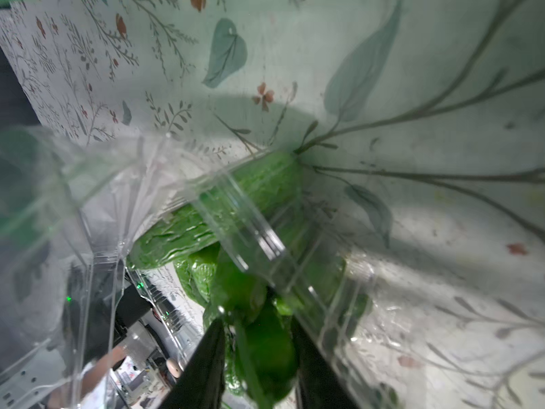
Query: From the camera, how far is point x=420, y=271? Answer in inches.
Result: 3.5 in
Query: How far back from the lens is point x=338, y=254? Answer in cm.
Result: 10.7 cm
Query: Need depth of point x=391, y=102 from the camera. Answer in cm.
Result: 7.1 cm
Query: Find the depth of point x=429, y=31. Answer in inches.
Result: 2.3 in
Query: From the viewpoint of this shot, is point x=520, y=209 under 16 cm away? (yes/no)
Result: yes
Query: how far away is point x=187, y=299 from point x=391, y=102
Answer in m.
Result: 0.330 m
